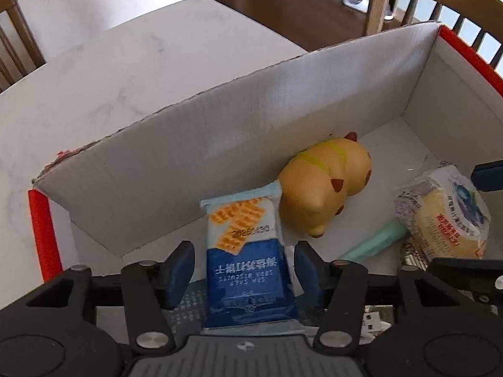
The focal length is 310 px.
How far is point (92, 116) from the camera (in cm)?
29.0
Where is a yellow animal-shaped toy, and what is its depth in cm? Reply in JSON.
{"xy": [325, 187], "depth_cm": 18.3}
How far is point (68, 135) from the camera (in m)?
0.279
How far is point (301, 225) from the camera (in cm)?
20.0
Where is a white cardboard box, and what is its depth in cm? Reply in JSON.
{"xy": [289, 113], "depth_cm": 18.1}
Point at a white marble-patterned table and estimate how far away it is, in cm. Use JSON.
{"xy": [73, 113], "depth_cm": 29.5}
